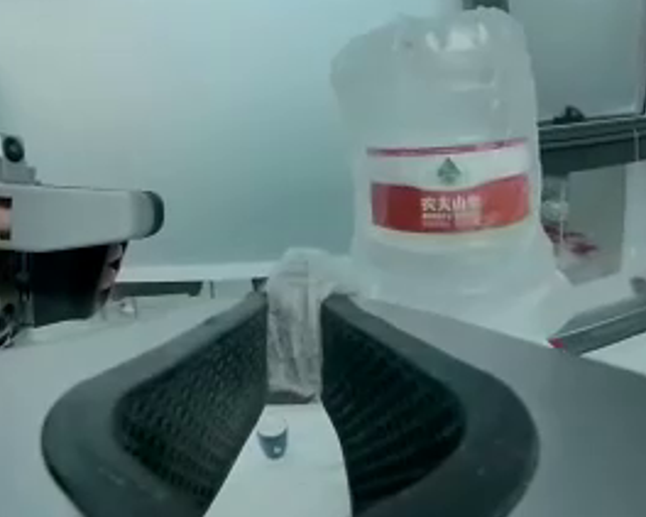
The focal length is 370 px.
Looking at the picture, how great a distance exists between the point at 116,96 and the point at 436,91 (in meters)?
0.91

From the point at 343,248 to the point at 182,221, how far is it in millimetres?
467

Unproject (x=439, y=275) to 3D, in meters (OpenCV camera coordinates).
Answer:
(0.140, 0.025, 0.463)

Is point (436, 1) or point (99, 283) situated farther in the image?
point (436, 1)

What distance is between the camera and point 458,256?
44.2 cm

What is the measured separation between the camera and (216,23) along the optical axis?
31.88 inches

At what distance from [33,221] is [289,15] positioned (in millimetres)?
891

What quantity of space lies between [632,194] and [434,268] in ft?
4.93

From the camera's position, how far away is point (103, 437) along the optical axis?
2.02 inches

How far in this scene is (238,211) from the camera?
3.353 ft

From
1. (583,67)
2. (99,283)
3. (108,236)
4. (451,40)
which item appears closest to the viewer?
(108,236)

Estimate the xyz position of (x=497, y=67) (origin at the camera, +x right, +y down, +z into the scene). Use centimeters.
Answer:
(20.5, -20.0, 35.9)

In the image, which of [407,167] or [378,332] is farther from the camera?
[407,167]

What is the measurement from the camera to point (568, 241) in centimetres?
134.3

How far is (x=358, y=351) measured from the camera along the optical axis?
10.2 cm

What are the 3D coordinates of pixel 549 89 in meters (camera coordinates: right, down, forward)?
(0.705, -0.457, 0.954)

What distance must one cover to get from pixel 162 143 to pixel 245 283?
0.47 meters

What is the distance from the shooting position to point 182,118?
0.91 meters

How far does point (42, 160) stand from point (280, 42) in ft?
2.70

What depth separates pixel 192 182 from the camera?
38.66 inches

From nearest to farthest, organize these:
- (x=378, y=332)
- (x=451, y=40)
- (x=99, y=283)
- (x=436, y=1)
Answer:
(x=378, y=332) → (x=99, y=283) → (x=451, y=40) → (x=436, y=1)

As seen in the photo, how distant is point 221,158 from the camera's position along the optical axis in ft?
3.14

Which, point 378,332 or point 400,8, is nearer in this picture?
point 378,332
